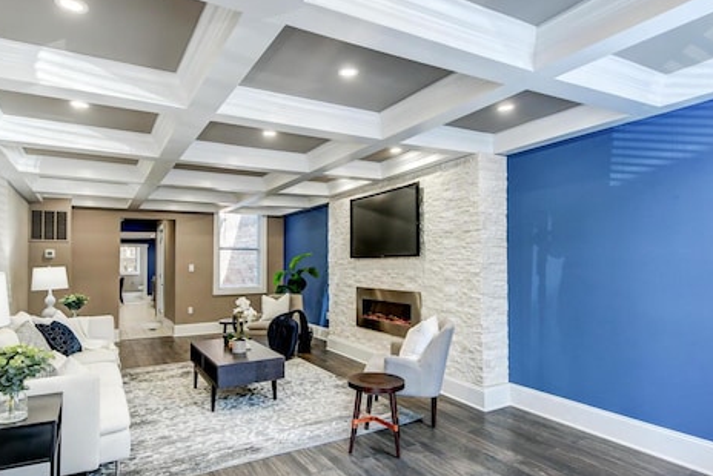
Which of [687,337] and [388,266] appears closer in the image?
[687,337]

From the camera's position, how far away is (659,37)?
275 centimetres

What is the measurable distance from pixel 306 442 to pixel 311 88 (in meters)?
2.80

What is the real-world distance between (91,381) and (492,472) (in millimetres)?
2767

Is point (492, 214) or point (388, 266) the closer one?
point (492, 214)

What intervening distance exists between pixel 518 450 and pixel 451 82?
2865 millimetres

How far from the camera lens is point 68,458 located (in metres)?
2.53

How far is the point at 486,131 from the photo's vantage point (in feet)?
14.8

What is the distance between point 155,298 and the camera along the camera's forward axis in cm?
1077

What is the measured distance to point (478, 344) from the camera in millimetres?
4546

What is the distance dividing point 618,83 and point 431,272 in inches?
107

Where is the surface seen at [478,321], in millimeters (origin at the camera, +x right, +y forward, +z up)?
(1228, 4564, -858)

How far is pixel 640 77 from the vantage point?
320 cm

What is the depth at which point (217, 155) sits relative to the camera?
15.2 feet

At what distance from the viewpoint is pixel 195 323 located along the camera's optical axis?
834 cm

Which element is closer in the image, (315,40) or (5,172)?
(315,40)

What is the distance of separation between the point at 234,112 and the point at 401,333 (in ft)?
11.8

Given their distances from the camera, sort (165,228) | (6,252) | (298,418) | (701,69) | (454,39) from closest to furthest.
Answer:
(454,39), (701,69), (298,418), (6,252), (165,228)

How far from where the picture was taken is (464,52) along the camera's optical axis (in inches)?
93.8

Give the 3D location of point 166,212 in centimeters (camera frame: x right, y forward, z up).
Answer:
(-372, 824, 49)

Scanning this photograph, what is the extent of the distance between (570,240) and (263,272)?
21.1ft

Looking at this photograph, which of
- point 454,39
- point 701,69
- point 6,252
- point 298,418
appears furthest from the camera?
point 6,252

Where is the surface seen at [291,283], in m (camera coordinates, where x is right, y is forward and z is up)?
(-1.20, 7.80, -0.82)
